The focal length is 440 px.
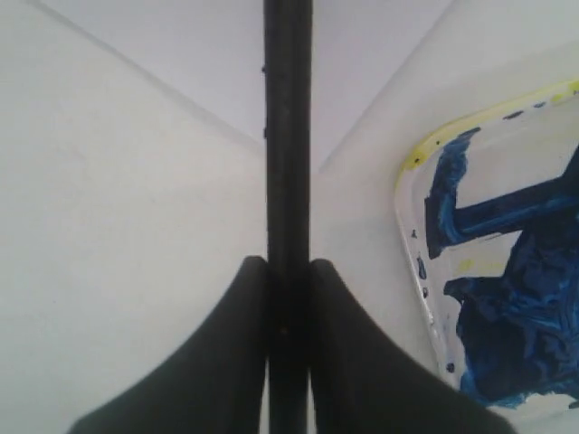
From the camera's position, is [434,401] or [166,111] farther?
[166,111]

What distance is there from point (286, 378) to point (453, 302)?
134 mm

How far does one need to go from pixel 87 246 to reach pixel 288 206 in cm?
12.7

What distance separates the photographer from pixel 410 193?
0.20 meters

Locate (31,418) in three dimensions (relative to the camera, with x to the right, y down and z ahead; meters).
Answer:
(-0.130, 0.112, 0.227)

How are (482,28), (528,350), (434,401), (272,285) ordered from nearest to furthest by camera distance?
(434,401) → (272,285) → (482,28) → (528,350)

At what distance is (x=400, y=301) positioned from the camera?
0.22 metres

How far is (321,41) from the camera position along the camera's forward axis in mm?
170

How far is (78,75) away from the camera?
16.8cm

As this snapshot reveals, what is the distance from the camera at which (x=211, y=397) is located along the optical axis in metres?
0.07

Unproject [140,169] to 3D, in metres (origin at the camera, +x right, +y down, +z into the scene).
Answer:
(-0.060, -0.011, 0.183)

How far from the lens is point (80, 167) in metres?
0.18

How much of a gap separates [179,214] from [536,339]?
0.19 m

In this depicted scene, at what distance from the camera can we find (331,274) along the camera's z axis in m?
0.11

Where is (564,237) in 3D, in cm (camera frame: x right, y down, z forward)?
(13.0, 1.9, 21.2)

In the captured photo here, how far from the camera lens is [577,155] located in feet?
0.64

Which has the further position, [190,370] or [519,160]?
[519,160]

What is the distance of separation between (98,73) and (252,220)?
8.4cm

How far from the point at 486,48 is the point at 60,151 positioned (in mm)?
172

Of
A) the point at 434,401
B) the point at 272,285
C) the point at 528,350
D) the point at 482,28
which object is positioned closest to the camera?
the point at 434,401

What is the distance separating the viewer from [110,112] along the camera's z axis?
17.4 centimetres

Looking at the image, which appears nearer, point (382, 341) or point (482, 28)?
point (382, 341)
